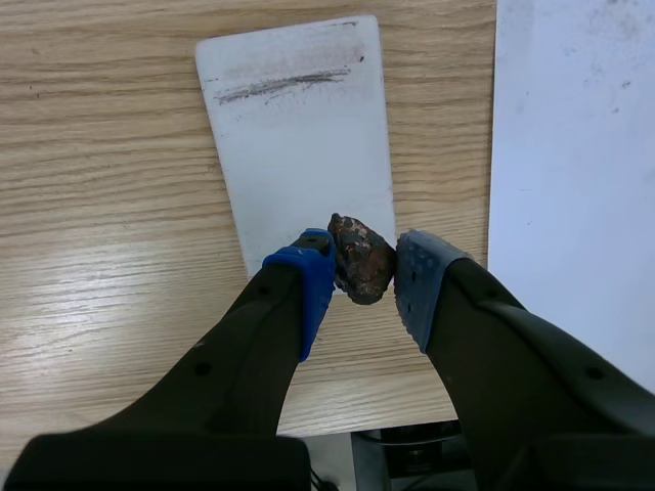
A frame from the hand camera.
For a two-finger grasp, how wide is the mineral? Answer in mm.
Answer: 20
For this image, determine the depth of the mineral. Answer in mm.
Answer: 131
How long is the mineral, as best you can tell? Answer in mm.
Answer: 29
